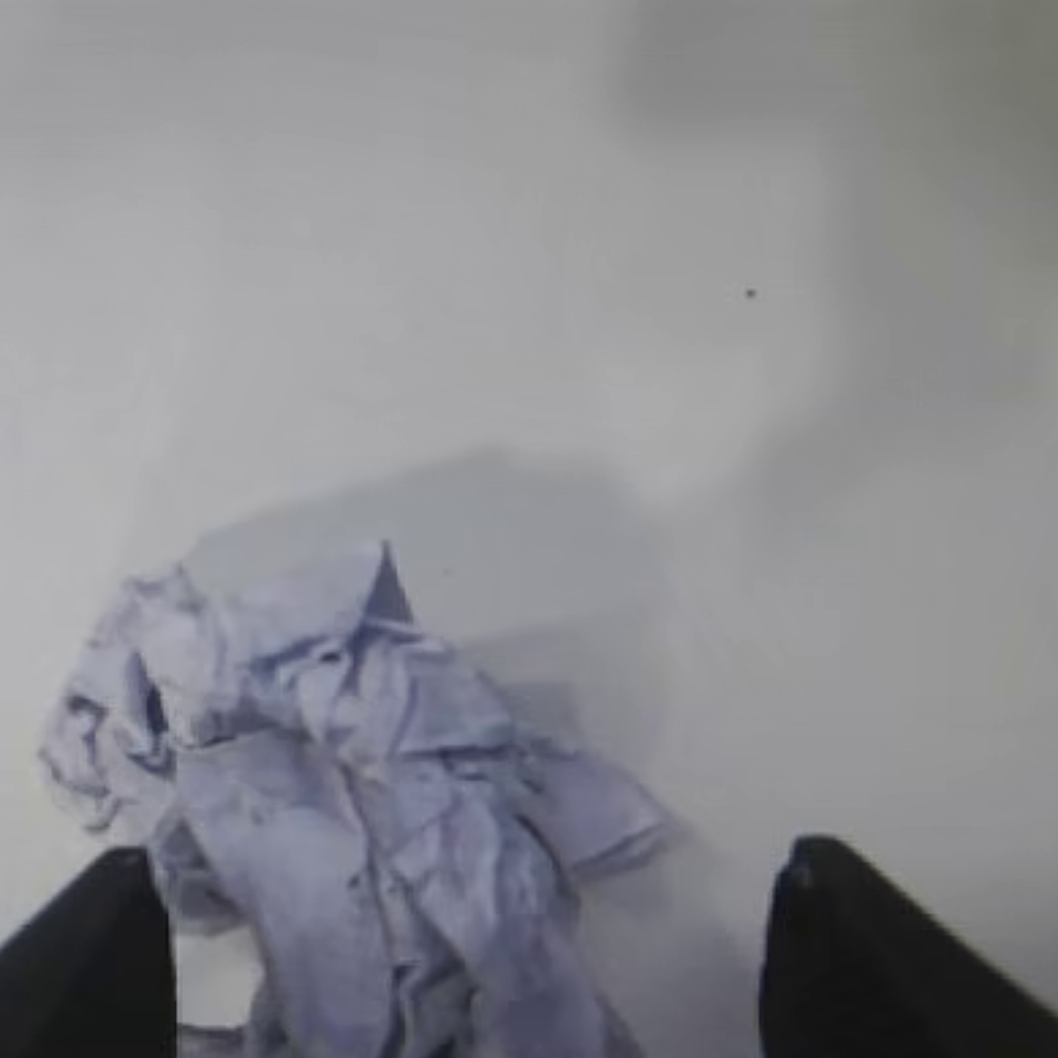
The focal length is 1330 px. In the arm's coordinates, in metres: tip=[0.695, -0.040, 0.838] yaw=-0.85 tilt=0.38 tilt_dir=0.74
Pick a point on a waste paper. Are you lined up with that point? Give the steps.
Waste paper: at (363, 912)
Where the gripper would land: (457, 881)
Error right in the image ≈ -0.008 m
Error up in the image ≈ -0.002 m
Image right, in the arm's axes = (cos(yaw), sin(yaw)) = (cos(-0.85), sin(-0.85)) = (0.660, -0.751)
Image up, in the arm's axes = (-sin(yaw), cos(yaw)) = (0.751, 0.660)
Move = error right × image right + error up × image up = -0.008 × (0.660, -0.751) + (-0.002) × (0.751, 0.660) = (-0.007, 0.005) m
Goal = tip + move = (0.695, -0.040) + (-0.007, 0.005) = (0.688, -0.035) m
Distance to move = √((-0.007)² + 0.005²) = 0.009 m
Lined up (within 0.02 m)? 0.009 < 0.02, so yes
